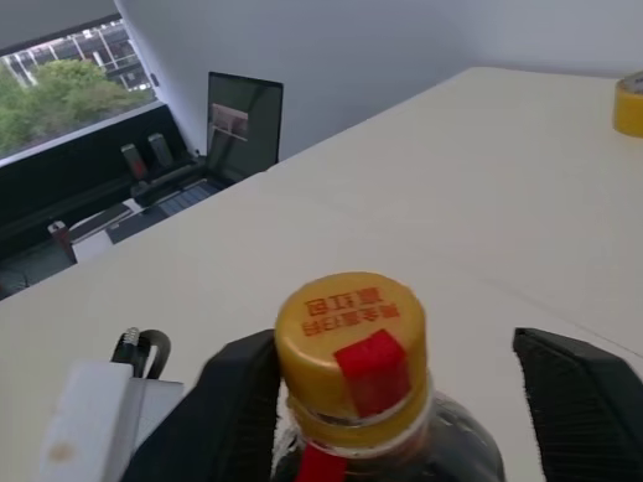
the yellow cap near <349, 335> how wide
A) 4.1 cm
B) 2.5 cm

B

